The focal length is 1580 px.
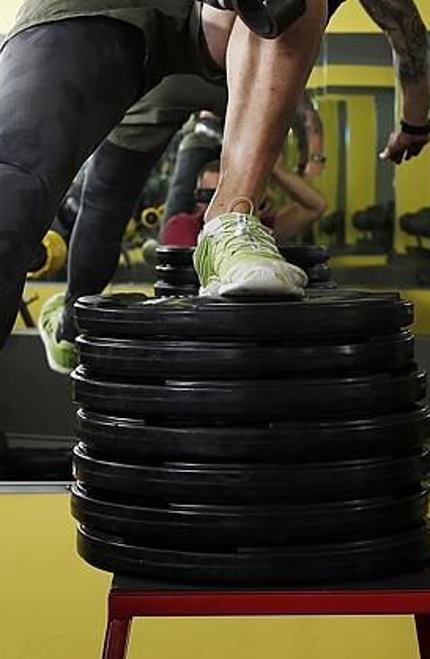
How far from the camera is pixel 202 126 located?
8.80 feet

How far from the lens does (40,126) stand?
1.88 m

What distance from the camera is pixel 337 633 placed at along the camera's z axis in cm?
291

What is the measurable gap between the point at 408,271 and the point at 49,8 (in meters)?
0.99

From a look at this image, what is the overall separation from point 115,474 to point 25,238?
0.30 meters

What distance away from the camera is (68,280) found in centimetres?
277

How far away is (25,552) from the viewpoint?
2921 mm

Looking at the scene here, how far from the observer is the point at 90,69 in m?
1.99

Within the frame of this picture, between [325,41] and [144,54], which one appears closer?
[144,54]

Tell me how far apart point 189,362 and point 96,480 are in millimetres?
186

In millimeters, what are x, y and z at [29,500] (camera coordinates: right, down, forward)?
(-336, 311, 2912)

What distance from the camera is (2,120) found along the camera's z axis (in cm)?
189

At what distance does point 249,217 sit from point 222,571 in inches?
18.8

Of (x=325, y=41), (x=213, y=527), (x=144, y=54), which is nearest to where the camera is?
(x=213, y=527)

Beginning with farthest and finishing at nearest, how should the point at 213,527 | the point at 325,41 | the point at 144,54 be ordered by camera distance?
the point at 325,41, the point at 144,54, the point at 213,527

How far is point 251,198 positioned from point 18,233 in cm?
33

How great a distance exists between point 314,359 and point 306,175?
111cm

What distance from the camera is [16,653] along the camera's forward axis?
2934mm

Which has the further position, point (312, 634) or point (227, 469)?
point (312, 634)

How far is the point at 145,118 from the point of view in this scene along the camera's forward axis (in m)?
2.49

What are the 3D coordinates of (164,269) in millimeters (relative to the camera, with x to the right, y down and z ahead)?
(-66, -79, 2091)

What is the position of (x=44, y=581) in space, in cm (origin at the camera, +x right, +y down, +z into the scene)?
(-31, 46, 292)
